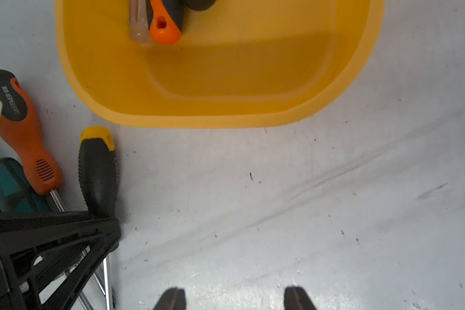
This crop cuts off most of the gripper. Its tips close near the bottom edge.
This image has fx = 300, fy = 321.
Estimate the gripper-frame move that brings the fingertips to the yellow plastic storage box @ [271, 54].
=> 0.021 m right, 0.043 m up, 0.132 m forward
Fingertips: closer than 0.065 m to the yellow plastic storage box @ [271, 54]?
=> nope
